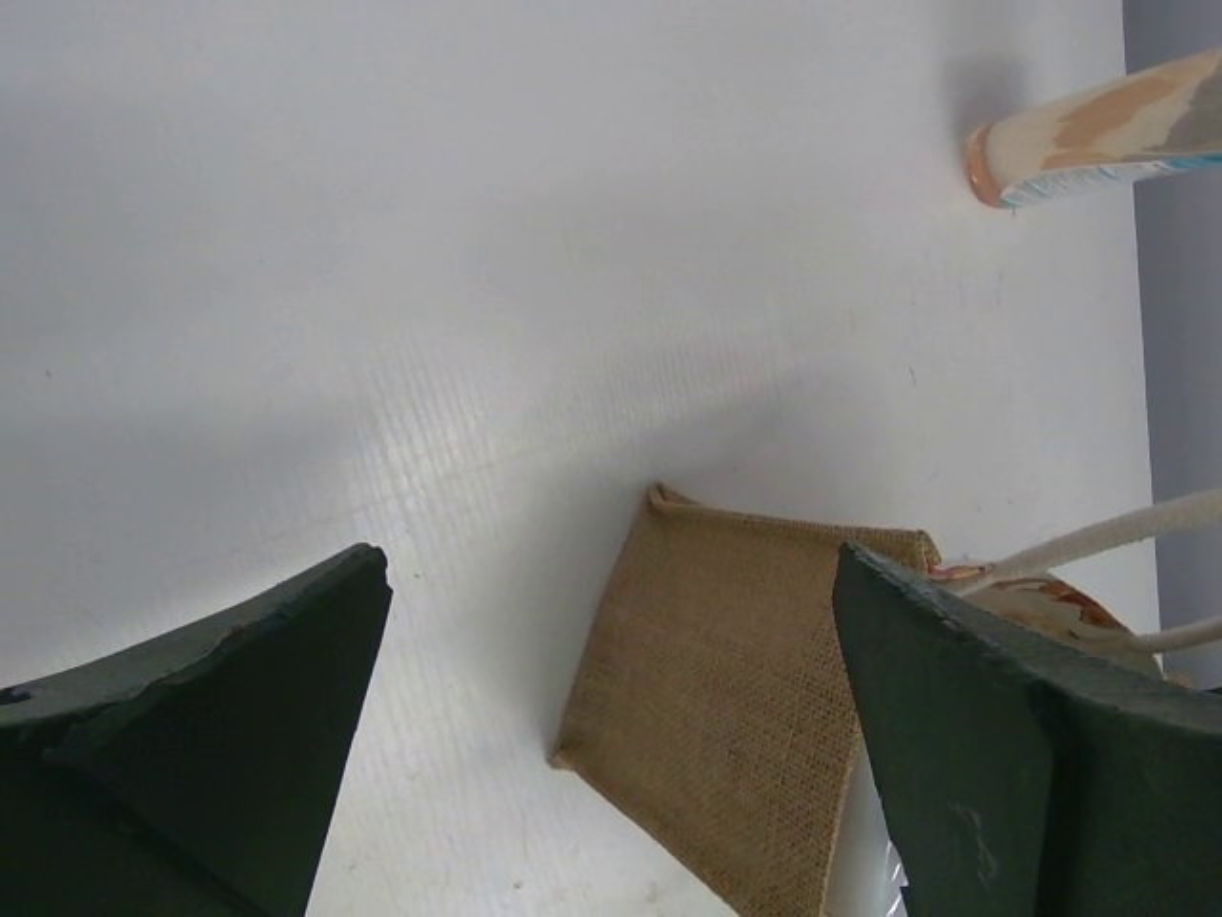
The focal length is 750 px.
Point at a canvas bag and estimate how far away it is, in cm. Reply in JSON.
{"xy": [711, 721], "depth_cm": 27.3}
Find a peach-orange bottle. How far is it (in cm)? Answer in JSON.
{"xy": [1148, 125], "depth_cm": 38.5}
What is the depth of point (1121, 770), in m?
0.061
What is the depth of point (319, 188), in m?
0.272
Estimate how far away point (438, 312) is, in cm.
29.9
